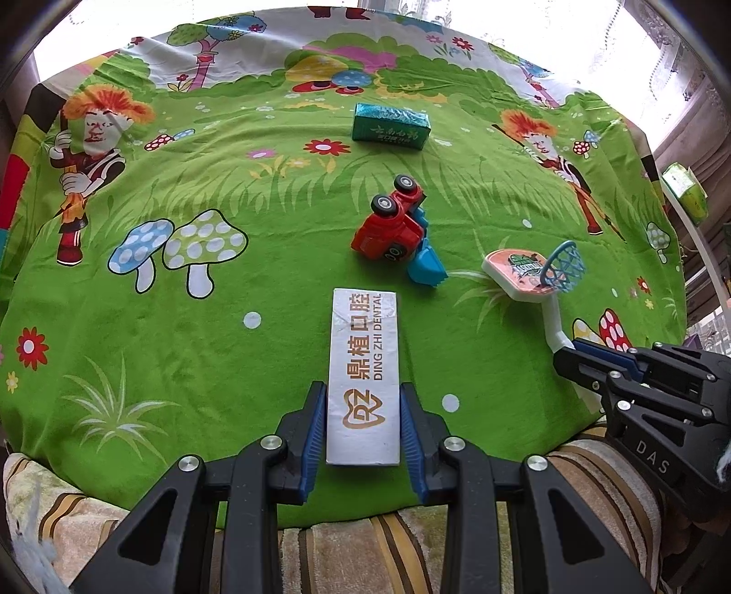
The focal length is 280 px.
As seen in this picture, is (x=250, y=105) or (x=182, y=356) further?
(x=250, y=105)

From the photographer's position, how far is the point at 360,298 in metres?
0.131

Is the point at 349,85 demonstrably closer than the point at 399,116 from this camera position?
No

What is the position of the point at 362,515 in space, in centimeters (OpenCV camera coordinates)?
(0.1, 9.2, 10.7)

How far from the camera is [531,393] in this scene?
0.469 feet

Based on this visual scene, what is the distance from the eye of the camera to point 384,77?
30.5cm

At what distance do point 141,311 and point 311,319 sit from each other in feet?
0.338

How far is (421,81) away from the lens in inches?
12.22

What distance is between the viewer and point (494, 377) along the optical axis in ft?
0.475

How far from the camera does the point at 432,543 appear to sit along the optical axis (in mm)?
81

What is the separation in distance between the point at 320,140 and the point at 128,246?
0.189m

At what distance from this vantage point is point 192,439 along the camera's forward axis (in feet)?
0.357

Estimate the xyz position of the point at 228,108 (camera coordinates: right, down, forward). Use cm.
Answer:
(-16.2, -25.4, 24.8)

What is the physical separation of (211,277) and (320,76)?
34.5cm

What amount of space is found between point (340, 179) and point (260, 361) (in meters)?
0.146

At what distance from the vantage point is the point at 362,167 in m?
0.209

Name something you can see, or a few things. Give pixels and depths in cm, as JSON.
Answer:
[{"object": "white dental box", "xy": [363, 379], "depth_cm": 11.6}, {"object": "green cartoon cloth", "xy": [137, 347], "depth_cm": 12.0}, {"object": "teal box", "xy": [392, 127], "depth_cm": 21.1}, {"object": "red toy truck", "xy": [391, 224], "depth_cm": 14.3}]

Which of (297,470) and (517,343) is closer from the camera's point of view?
(297,470)
